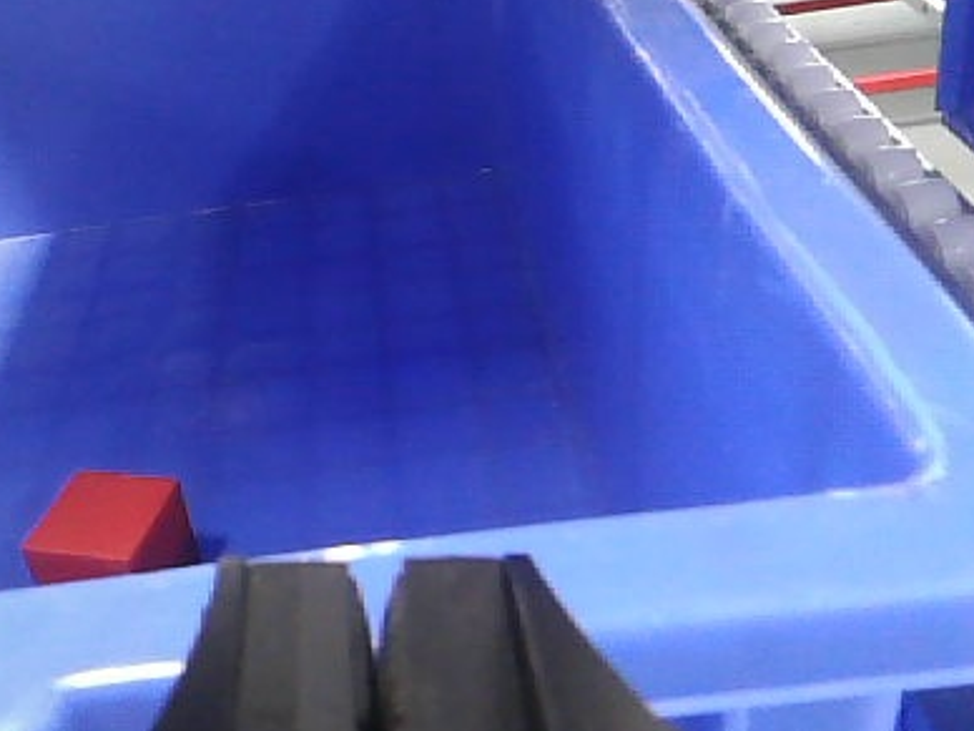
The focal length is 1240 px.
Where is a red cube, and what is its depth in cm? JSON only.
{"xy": [111, 523], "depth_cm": 36.5}
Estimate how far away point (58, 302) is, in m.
0.556
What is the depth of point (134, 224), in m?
0.611
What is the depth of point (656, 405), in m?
0.310
